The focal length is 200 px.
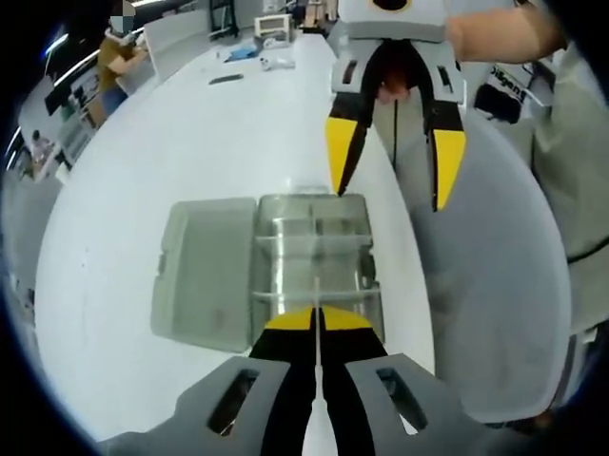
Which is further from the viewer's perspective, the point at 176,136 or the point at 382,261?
the point at 176,136

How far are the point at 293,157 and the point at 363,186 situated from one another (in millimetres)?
118

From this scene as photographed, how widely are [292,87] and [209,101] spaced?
22.7cm

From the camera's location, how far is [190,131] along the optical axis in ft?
1.157

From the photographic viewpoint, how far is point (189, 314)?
6.62 inches

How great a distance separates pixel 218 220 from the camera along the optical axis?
22.5 cm

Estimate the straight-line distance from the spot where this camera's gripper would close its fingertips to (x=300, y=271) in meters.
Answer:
0.100

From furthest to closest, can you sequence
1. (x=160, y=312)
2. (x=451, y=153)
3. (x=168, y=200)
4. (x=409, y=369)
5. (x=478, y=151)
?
(x=168, y=200) > (x=478, y=151) > (x=160, y=312) > (x=451, y=153) > (x=409, y=369)

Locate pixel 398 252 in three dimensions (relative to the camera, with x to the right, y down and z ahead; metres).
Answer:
(0.107, 0.039, 0.239)

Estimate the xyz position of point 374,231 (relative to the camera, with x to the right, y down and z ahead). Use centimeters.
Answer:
(7.8, 1.3, 25.3)

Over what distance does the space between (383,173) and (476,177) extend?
0.490ft

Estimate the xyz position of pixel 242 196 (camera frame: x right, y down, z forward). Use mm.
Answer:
(-100, -35, 271)

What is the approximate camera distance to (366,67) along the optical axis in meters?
0.107

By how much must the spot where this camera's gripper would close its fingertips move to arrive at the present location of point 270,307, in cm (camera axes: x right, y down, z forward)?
(-4.4, 4.3, 7.7)

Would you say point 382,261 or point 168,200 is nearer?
point 382,261

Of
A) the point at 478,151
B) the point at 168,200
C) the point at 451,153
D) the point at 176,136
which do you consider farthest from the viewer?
the point at 176,136

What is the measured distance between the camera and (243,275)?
19.6cm

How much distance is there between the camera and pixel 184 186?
27.8cm

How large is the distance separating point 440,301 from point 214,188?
36.0 cm

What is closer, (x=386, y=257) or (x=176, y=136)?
(x=386, y=257)

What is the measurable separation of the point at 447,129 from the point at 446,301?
0.727 ft

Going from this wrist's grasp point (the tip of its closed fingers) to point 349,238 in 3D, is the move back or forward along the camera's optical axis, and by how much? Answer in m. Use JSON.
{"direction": "forward", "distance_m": 0.065}

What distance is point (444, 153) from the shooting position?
3.63 inches

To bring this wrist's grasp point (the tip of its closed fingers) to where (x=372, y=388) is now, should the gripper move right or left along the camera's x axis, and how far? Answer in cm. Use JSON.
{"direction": "right", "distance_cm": 2.0}

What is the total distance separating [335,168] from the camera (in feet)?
0.400

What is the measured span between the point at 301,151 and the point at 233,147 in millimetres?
122

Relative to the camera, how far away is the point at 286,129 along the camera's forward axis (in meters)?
0.346
